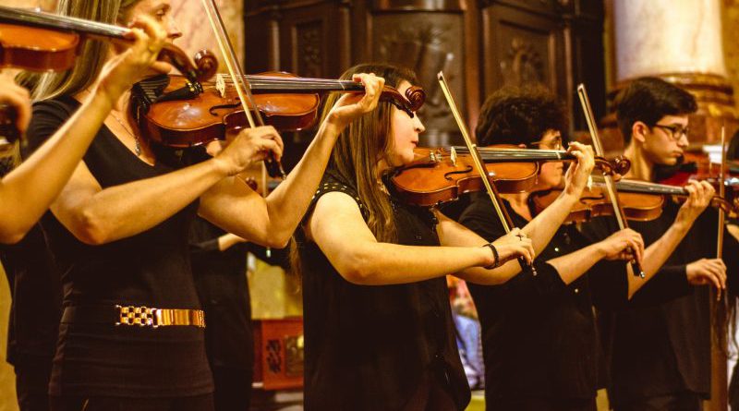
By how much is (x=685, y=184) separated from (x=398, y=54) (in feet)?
8.57

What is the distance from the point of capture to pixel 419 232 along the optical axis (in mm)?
2453

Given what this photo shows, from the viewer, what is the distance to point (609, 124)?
619cm

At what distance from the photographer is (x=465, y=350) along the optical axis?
573cm

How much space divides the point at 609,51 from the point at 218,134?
5038 mm

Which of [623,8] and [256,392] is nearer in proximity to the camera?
[256,392]

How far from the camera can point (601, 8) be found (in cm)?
697

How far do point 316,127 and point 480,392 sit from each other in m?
1.91

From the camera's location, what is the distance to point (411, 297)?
235 centimetres

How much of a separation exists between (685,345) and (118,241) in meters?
2.22

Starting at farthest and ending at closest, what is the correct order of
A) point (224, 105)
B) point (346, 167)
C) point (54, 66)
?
point (346, 167)
point (224, 105)
point (54, 66)

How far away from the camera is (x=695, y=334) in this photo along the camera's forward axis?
11.1 ft

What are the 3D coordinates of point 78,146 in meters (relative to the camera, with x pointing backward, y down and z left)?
(-1.51, -0.09, 0.46)

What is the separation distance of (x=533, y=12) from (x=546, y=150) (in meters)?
3.69

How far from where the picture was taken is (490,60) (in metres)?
6.02

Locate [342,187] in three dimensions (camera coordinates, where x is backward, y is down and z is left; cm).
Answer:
(-233, -5, 7)

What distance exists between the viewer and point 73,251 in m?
1.78

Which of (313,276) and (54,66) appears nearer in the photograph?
(54,66)

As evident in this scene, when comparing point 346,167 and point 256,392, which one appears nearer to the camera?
point 346,167

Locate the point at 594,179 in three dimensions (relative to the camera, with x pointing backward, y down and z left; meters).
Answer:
(-3.30, -0.09, -0.78)

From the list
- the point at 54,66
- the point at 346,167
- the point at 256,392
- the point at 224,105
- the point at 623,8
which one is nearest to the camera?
the point at 54,66

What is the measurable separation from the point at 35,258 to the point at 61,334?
1.03 meters

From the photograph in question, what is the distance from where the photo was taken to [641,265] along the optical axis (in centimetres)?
320
